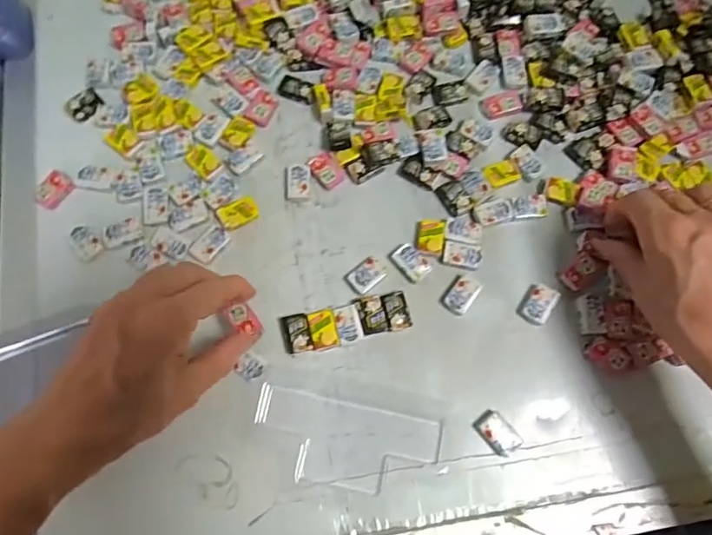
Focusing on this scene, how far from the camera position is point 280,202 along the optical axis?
1.211 feet

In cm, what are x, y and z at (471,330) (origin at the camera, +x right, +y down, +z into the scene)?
(7.8, 4.3, 34.2)

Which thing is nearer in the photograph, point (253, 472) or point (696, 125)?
point (253, 472)

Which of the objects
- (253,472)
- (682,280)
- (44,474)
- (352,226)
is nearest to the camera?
(44,474)

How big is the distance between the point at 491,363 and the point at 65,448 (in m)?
0.249

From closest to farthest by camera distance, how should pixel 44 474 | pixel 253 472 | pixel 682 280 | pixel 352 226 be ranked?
pixel 44 474 < pixel 682 280 < pixel 253 472 < pixel 352 226

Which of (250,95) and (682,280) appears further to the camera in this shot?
(250,95)

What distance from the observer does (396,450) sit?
32.4 cm

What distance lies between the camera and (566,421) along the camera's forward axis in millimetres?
332

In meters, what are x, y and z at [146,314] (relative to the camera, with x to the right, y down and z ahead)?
(-0.105, 0.024, 0.254)

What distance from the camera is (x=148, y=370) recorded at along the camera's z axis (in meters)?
0.246

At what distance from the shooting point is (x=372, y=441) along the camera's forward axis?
325mm

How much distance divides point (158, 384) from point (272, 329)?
0.099 m

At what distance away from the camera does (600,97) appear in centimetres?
39.4

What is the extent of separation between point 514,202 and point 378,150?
10.5cm

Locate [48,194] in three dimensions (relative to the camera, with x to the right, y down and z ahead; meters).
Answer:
(-0.219, -0.052, 0.359)

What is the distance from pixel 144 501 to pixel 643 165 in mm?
415

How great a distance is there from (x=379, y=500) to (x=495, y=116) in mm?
289

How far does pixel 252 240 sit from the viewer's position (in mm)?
358

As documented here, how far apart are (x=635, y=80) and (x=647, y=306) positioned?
19.7 cm

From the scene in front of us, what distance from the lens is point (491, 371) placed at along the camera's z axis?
337 millimetres

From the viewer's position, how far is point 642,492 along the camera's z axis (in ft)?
1.040

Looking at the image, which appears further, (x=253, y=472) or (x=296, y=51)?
(x=296, y=51)
